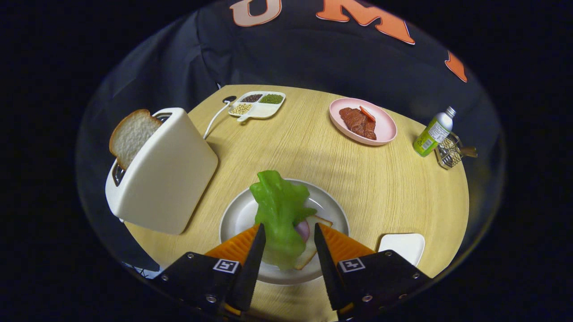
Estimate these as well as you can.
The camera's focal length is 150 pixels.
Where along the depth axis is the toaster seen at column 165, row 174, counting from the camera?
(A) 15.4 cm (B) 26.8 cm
A
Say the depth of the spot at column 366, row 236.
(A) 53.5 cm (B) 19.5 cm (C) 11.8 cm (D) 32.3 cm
B
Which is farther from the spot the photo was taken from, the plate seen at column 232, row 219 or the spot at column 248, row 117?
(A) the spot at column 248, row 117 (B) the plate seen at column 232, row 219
A
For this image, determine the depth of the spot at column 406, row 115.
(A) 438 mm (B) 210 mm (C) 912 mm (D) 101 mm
A
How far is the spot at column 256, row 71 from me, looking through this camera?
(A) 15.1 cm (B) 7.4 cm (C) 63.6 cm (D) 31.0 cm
C
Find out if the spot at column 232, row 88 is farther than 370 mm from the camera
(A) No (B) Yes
B
